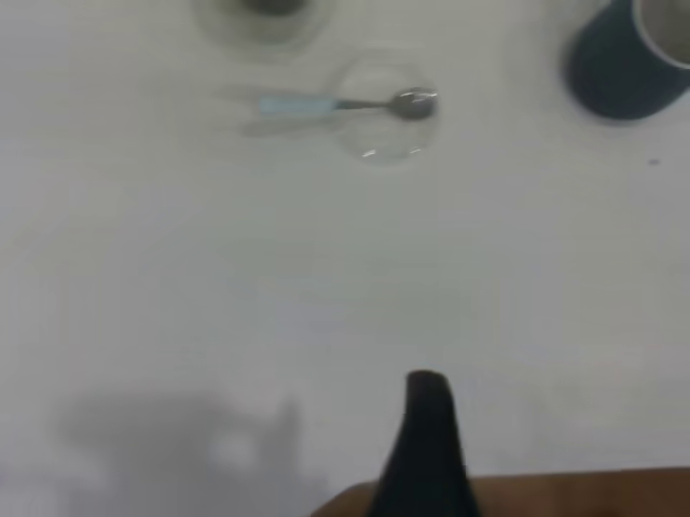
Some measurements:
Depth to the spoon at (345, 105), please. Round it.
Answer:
50 cm
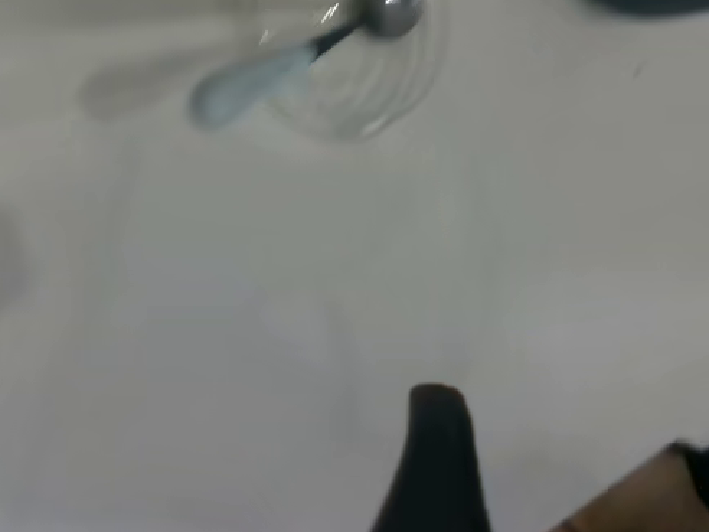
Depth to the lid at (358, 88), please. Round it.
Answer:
35 cm
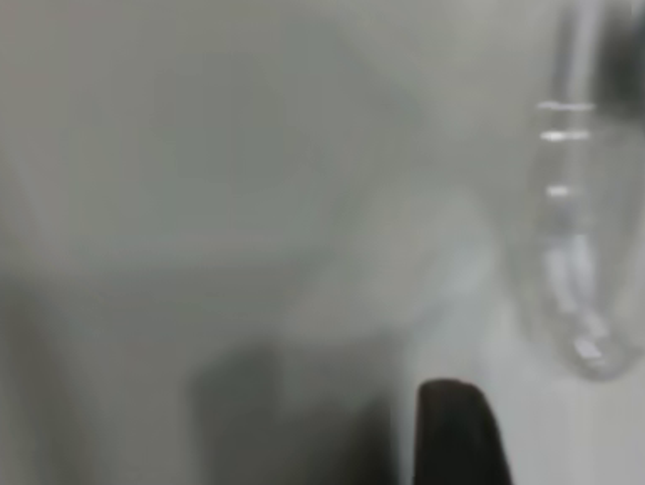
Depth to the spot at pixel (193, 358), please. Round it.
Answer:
10 cm
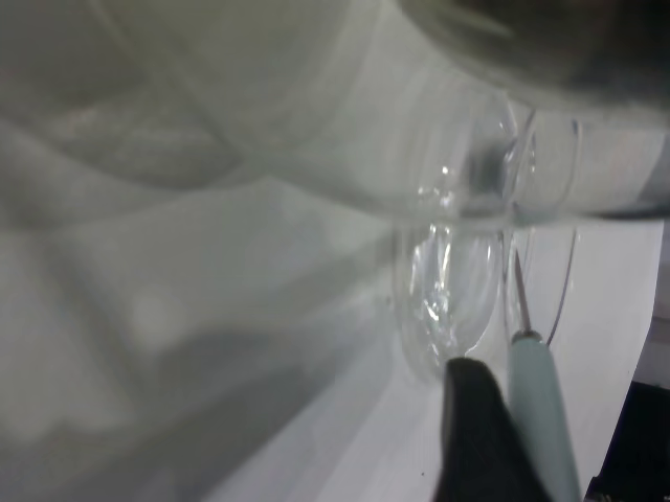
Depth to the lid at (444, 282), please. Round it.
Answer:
20 cm
